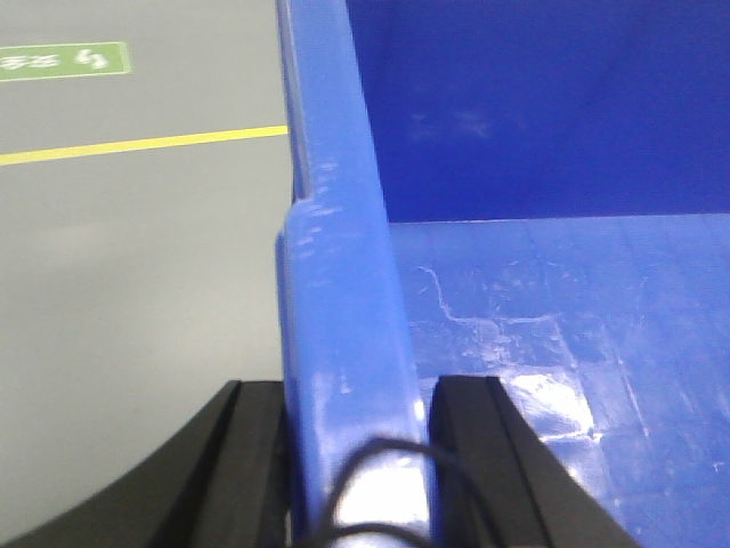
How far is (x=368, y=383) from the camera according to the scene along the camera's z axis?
3.66 inches

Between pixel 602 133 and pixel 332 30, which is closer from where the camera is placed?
pixel 332 30

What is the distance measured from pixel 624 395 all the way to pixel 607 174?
114 mm

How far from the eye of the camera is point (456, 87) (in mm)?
244

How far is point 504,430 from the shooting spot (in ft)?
0.289

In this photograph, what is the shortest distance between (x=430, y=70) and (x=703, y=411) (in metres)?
0.250

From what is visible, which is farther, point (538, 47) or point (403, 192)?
point (403, 192)

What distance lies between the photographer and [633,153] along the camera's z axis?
0.301 m

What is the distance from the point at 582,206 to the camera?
0.324 meters

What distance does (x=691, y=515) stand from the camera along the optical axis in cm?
28.5

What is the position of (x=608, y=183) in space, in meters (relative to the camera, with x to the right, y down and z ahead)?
(0.136, -0.035, 0.299)

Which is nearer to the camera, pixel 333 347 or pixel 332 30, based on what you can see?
pixel 333 347

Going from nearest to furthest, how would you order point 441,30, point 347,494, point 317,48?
point 347,494, point 317,48, point 441,30

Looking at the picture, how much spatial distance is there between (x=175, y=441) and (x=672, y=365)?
0.313 metres

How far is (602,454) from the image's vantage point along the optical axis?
0.875ft

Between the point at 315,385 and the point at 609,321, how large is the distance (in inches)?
10.28

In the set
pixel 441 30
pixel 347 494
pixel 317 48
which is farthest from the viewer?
pixel 441 30

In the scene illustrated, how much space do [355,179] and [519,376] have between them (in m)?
0.196

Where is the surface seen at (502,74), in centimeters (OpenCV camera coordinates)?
(6.4, -7.4, 23.8)

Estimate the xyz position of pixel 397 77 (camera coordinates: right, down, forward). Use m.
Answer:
(0.020, -0.074, 0.241)

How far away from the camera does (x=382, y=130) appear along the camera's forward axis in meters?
0.254

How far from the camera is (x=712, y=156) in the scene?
330 mm

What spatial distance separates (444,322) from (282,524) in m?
0.221
